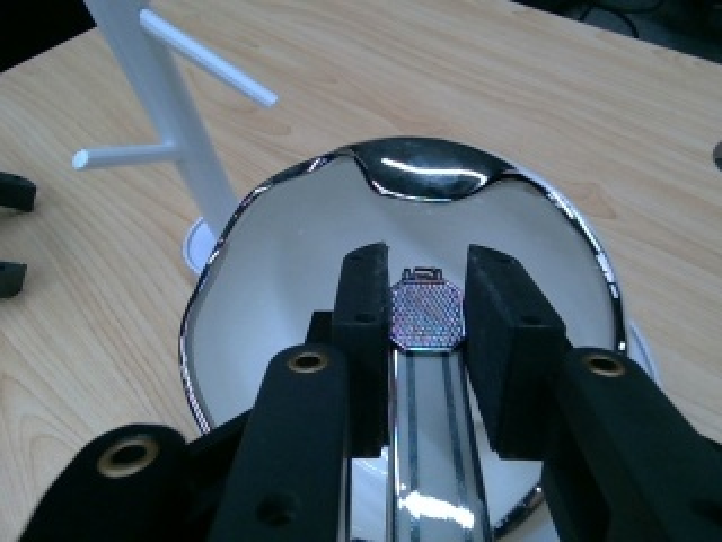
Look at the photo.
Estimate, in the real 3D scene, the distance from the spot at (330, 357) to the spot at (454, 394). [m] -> 0.025
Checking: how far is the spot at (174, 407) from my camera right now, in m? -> 0.236
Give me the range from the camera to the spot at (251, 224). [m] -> 0.171
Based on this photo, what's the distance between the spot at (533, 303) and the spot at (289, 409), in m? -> 0.043
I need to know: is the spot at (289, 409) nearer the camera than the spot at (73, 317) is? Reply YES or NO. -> YES.
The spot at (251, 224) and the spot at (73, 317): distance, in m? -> 0.166
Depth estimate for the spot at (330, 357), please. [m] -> 0.073
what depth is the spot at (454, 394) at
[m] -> 0.084
